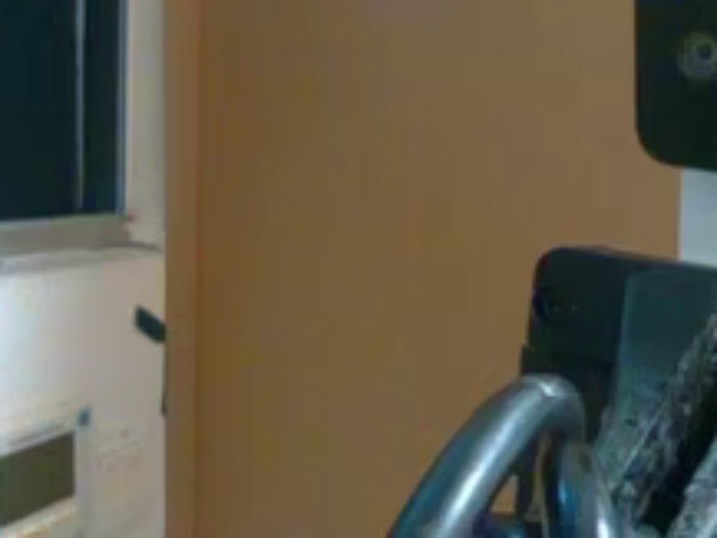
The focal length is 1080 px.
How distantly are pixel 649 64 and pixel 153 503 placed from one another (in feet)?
2.85

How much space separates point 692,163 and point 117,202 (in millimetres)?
858

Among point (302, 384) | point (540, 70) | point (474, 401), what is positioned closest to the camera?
point (540, 70)

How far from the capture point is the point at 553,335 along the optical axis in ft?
0.68

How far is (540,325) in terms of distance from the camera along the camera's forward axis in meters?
0.21

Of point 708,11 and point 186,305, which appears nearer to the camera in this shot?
point 708,11

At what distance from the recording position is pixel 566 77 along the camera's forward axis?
81.3 cm

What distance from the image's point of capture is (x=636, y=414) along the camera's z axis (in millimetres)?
153

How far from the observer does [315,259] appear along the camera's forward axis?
3.060 feet

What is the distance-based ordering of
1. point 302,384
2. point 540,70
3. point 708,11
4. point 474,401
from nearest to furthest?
point 708,11
point 540,70
point 474,401
point 302,384

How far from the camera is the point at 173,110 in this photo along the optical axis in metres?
0.97

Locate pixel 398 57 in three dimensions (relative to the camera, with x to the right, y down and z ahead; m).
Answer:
(0.035, -0.167, 0.878)

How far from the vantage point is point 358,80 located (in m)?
0.90

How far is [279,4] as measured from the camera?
923 mm

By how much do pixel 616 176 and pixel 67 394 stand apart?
1.476 ft

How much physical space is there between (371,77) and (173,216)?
21.8 cm

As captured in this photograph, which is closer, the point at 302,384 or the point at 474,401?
the point at 474,401

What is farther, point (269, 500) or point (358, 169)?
point (269, 500)

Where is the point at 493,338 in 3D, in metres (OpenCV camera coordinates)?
(0.109, 0.056, 0.866)

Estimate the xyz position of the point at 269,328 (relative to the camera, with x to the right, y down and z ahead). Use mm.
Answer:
(-71, 52, 960)

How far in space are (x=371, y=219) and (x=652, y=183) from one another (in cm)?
23.7

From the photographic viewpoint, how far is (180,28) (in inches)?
37.88

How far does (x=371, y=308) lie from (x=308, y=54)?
0.21 metres
